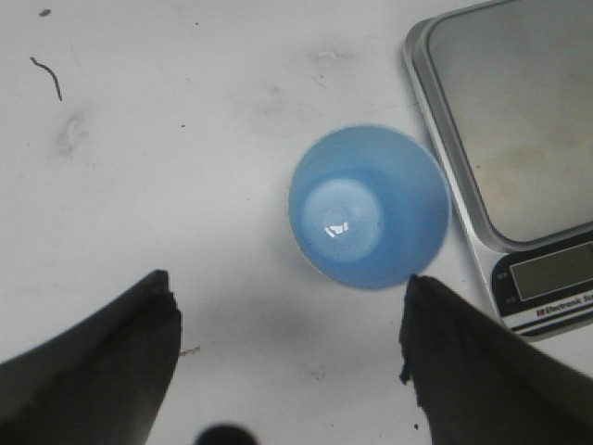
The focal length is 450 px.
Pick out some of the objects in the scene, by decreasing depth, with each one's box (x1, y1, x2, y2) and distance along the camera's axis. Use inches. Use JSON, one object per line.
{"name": "blue plastic cup", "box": [288, 125, 450, 288], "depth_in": 11.3}
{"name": "silver electronic scale", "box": [405, 0, 593, 339], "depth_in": 10.4}

